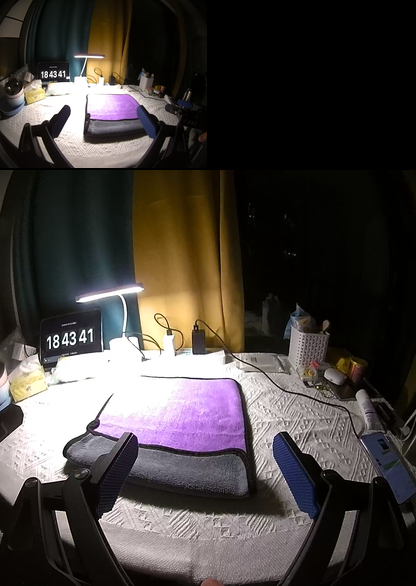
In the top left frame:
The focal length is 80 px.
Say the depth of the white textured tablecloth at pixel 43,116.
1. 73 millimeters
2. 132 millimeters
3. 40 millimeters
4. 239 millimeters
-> 4.
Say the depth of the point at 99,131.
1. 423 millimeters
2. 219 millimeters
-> 2.
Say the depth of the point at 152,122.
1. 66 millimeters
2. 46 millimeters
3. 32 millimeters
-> 1.
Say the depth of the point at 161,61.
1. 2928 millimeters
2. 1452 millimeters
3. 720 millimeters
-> 3.
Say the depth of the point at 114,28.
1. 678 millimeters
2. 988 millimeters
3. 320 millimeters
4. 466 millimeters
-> 4.
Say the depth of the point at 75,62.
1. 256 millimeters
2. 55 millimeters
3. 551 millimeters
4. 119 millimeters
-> 3.
